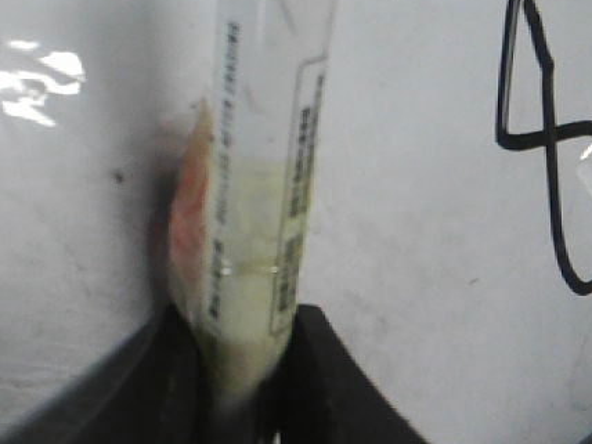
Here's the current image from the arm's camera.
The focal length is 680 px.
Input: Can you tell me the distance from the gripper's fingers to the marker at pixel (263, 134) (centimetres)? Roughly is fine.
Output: 5cm
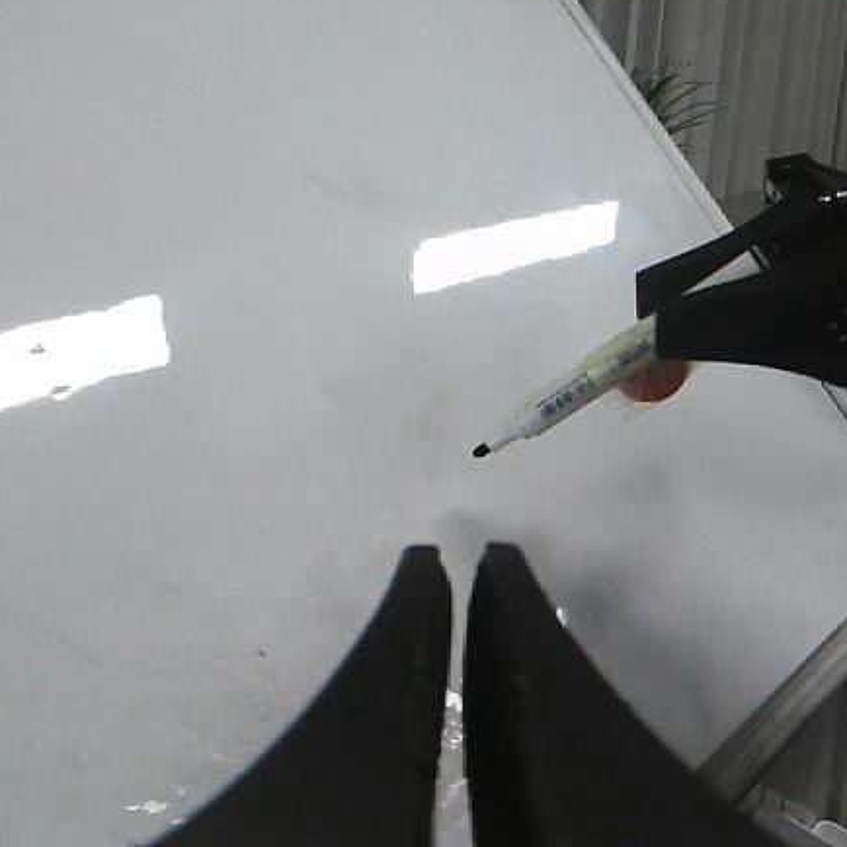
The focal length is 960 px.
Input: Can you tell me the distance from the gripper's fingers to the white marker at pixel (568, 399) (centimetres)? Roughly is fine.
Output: 25cm
